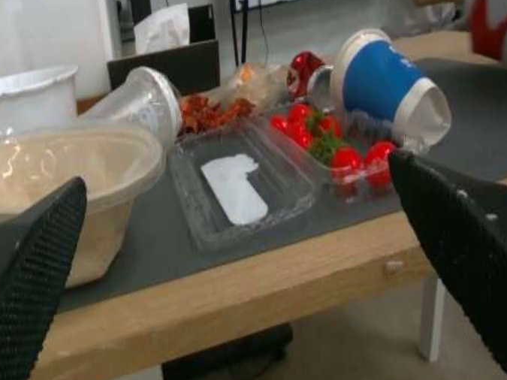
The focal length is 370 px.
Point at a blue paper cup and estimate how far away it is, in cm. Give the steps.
Position in the image: (375, 81)
Edges: (335, 59), (448, 107)
Size in the image = sqrt((448 - 335)^2 + (107 - 59)^2) = 123 px
Physical size: about 12.6 cm
Depth = focal length * physical size / size in the image = 370 * 12.6 / 123 = 37.9 cm
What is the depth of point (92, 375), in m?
0.21
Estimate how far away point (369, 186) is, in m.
0.29
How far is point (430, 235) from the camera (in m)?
0.10
